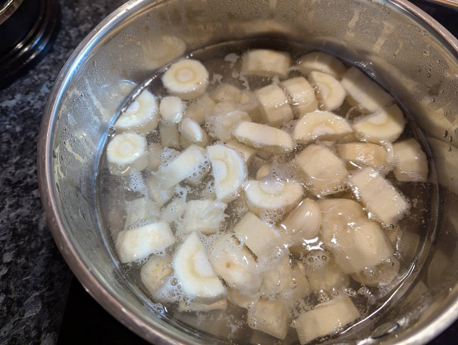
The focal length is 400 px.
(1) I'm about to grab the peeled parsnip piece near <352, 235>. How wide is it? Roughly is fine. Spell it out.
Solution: Three centimetres
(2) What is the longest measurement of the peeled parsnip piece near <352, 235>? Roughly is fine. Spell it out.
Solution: Five centimetres
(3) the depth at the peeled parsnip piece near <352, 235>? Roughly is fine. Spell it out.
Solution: Twenty-two centimetres
